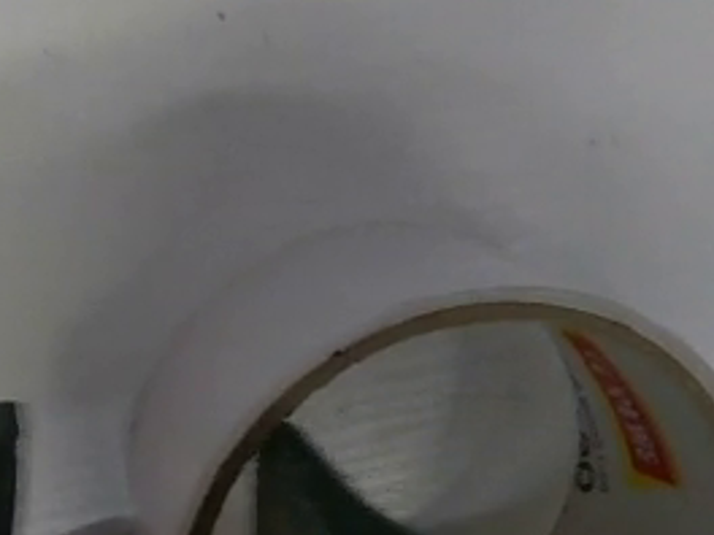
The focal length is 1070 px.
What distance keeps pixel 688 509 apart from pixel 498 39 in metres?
0.078

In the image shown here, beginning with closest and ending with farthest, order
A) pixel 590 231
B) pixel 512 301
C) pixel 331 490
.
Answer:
pixel 331 490
pixel 512 301
pixel 590 231

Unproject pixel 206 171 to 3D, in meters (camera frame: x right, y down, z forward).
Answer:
(-0.024, -0.015, 0.166)

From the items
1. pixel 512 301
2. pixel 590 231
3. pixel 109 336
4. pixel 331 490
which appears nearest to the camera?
pixel 331 490

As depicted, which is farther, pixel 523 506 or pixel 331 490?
pixel 523 506

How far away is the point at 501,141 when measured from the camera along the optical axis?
0.180 m

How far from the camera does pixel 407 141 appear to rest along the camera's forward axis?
0.175 m

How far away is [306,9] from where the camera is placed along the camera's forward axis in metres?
0.166

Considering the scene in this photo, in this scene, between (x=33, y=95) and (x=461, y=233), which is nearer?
(x=33, y=95)

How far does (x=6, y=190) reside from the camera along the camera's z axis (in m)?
0.157

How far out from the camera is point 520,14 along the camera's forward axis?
17.6 centimetres

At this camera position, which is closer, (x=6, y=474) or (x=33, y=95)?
(x=6, y=474)

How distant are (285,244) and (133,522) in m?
0.052

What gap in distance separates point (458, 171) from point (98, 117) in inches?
2.32

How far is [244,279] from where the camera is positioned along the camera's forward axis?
17.2cm

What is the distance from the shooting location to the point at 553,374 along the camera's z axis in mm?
192

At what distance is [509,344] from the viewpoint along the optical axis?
0.619ft

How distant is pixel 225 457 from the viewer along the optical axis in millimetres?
135

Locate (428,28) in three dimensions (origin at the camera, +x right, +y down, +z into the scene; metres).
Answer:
(0.011, -0.037, 0.172)

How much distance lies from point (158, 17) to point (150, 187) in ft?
0.085

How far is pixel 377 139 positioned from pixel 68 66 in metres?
0.050

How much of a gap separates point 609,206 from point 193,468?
88 mm

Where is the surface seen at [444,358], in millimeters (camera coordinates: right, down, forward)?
(14, 16, 186)
